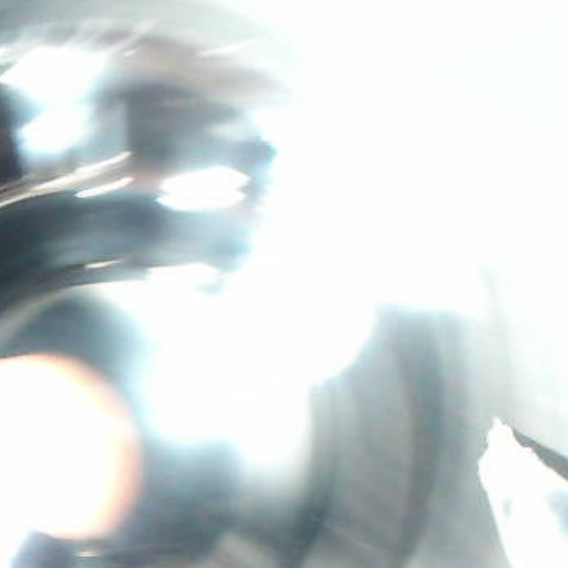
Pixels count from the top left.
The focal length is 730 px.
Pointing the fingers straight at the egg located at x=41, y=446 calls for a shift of 0.075 m left and 0.079 m down.
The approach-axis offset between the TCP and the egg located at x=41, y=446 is 0.123 m.
